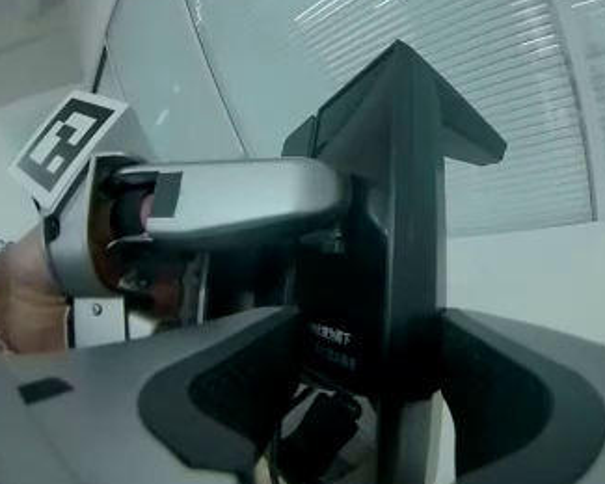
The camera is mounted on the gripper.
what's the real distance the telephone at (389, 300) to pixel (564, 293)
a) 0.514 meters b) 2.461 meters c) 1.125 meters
a)
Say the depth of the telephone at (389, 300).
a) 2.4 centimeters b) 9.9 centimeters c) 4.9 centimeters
b)
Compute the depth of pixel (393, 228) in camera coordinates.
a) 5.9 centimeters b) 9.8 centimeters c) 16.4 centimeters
b)
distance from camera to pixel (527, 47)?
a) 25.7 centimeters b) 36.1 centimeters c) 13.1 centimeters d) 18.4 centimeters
b)
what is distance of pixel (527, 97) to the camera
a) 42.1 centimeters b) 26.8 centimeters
a)
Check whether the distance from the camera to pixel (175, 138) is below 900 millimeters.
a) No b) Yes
a)
